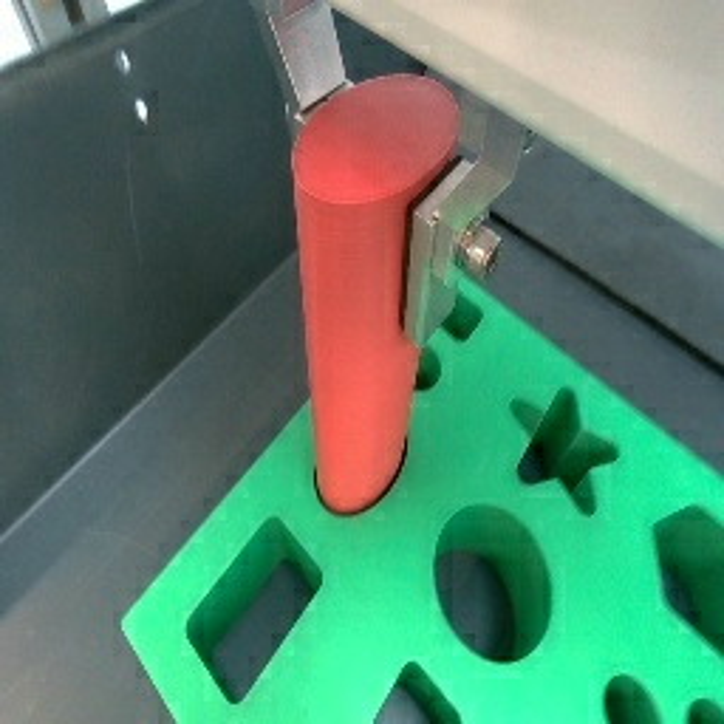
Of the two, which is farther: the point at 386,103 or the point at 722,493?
the point at 722,493

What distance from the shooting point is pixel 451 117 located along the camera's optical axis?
0.110 meters

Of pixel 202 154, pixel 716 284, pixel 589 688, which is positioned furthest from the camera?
pixel 716 284

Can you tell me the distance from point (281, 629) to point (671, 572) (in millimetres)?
211

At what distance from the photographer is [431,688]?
173 millimetres

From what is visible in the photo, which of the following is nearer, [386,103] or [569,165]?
[386,103]

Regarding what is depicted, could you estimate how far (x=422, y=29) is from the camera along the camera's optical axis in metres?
0.083

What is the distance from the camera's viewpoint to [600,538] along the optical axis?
0.650ft

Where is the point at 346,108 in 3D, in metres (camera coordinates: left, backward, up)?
(0.002, -0.114, 0.049)

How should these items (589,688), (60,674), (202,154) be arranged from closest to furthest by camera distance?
(589,688), (60,674), (202,154)

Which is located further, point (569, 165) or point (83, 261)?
point (569, 165)

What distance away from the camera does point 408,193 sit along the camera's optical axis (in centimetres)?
10.0

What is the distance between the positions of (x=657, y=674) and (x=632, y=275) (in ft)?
0.757

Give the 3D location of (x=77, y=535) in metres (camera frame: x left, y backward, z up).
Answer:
(0.151, -0.239, -0.072)

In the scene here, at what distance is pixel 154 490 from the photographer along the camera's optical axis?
0.253m

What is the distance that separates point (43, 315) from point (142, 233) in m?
0.060

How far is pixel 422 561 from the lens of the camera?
0.191 meters

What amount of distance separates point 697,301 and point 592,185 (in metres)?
0.096

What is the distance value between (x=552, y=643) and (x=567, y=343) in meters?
0.181

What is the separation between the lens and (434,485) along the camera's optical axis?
0.207m

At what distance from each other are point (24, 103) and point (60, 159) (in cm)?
2.2

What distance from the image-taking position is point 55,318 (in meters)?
0.229

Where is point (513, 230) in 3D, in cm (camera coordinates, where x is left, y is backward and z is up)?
(-13.3, -36.8, 8.2)
